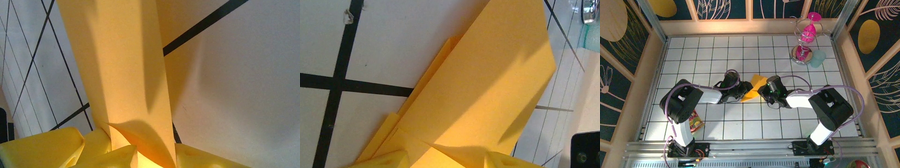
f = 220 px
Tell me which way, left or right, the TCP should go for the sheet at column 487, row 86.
Going by the photo, right.
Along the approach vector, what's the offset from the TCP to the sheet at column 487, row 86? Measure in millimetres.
42 mm along the approach axis.
